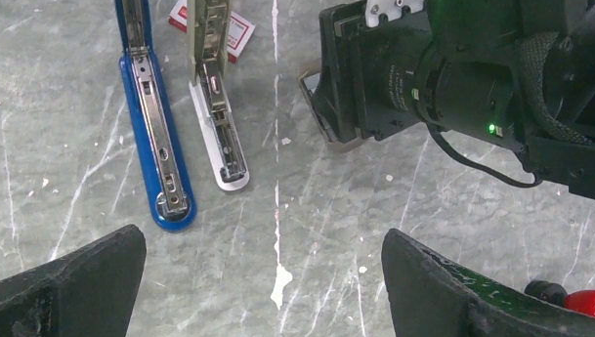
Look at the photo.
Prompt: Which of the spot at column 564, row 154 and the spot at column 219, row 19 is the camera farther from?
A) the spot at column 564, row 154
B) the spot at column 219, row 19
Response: B

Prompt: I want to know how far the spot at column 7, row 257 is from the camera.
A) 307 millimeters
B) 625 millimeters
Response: A

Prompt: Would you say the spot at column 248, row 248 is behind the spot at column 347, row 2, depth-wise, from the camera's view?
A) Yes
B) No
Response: B

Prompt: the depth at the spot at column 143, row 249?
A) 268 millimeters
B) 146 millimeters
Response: B

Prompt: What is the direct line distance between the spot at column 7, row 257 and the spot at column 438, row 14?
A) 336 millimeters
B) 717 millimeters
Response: A

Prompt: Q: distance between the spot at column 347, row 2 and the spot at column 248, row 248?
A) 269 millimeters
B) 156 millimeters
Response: A

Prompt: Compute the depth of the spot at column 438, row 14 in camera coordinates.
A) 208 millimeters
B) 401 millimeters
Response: A

